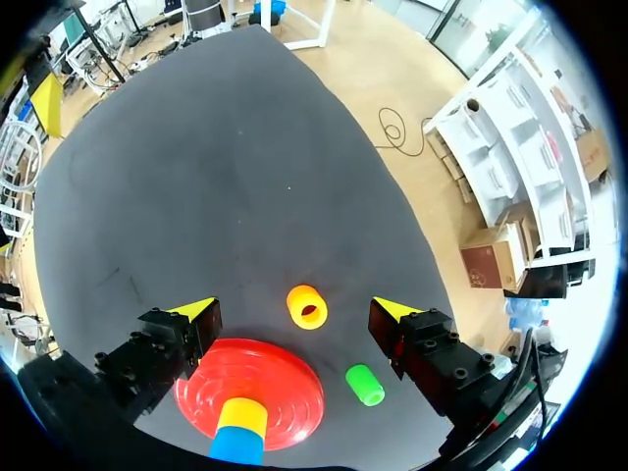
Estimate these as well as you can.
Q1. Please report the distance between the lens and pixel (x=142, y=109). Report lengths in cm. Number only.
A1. 20.9

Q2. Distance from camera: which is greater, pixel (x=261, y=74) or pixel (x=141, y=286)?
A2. pixel (x=261, y=74)

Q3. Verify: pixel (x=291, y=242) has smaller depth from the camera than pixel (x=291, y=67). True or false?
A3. true

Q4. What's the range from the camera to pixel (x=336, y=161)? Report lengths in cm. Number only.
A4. 21.8

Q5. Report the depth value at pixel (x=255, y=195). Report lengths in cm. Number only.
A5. 20.6

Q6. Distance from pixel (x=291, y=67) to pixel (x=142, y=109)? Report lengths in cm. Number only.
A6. 24.0

